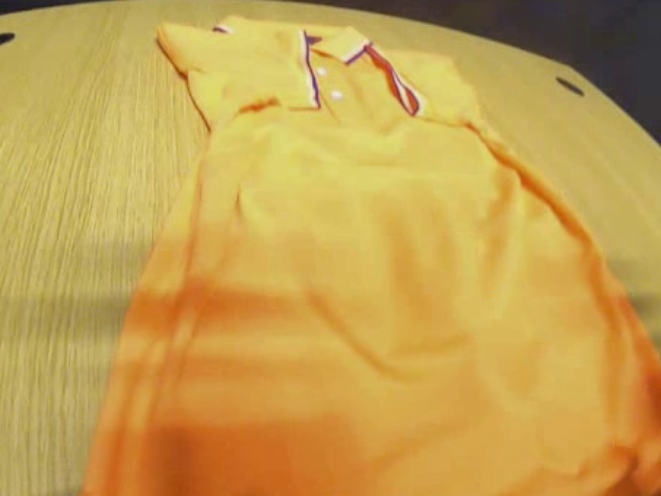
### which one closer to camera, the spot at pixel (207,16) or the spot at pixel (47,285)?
spot at pixel (47,285)

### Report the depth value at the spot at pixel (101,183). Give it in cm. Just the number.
29.4

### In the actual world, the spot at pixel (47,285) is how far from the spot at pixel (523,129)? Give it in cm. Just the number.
50.4

